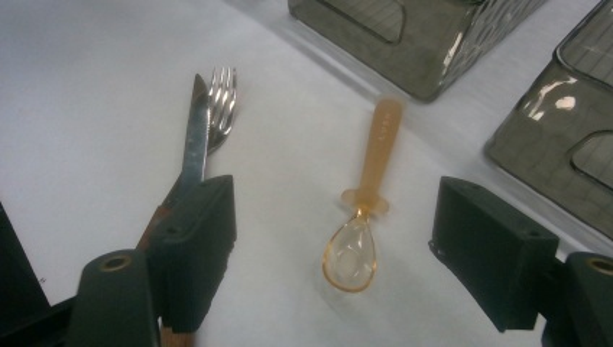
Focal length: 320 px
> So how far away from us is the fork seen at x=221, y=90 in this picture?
About 9.2 in
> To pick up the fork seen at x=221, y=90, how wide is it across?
About 0.7 in
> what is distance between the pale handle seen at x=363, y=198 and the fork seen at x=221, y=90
About 5.2 in
